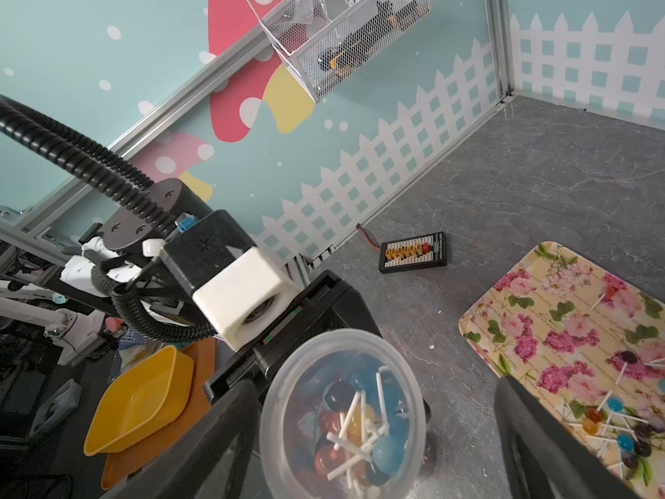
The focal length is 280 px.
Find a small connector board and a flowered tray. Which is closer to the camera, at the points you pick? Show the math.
Small connector board: pixel (416, 253), depth: about 61.3 cm
Flowered tray: pixel (536, 329), depth: about 42.0 cm
Depths: 42.0 < 61.3
Answer: flowered tray
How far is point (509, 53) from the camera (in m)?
0.708
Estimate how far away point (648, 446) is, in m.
0.308
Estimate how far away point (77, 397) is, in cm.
61.0
